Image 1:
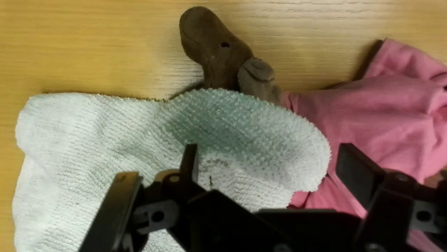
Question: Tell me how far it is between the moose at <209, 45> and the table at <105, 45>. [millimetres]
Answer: 110

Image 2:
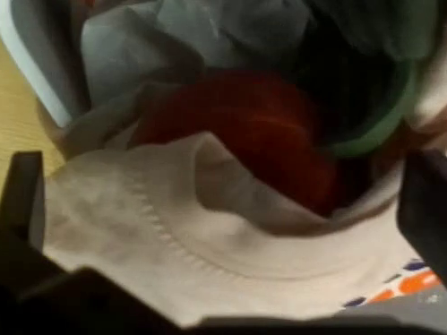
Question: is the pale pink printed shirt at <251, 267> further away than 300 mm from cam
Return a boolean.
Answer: false

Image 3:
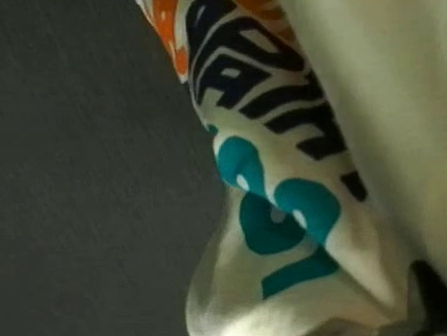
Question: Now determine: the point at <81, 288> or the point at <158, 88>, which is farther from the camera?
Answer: point at <81, 288>

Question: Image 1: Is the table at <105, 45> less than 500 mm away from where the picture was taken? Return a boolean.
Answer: true

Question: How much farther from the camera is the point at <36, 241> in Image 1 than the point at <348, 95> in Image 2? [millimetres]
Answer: 85

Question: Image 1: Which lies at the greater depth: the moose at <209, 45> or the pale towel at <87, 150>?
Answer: pale towel

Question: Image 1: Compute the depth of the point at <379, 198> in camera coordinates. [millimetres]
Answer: 89

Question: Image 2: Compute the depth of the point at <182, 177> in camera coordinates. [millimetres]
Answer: 170

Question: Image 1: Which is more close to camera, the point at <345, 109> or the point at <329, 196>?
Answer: point at <345, 109>

